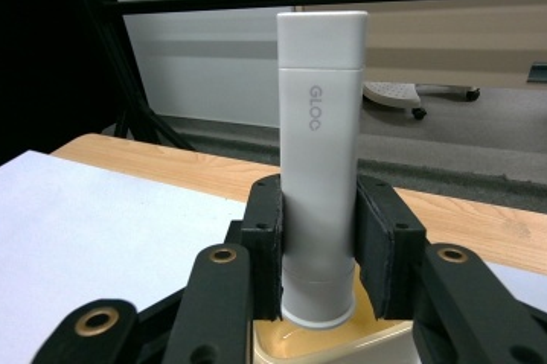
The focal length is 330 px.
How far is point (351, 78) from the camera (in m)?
0.077
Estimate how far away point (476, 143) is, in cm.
147.2
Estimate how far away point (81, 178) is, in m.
0.459
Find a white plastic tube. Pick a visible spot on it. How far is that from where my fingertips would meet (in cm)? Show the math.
Where the fingertips would meet: at (316, 200), depth ≈ 11.2 cm
White plastic tube: at (320, 37), depth ≈ 7.4 cm
Forward = object depth − fingertip depth = 7.4 − 11.2 = -3.8 cm
Right of the fingertips ≈ -0.2 cm
Down from the fingertips ≈ -3.9 cm
Straight-line distance = √(forward² + right² + down²) = √((-3.8)² + (-0.2)² + (-3.9)²) = 5.4 cm
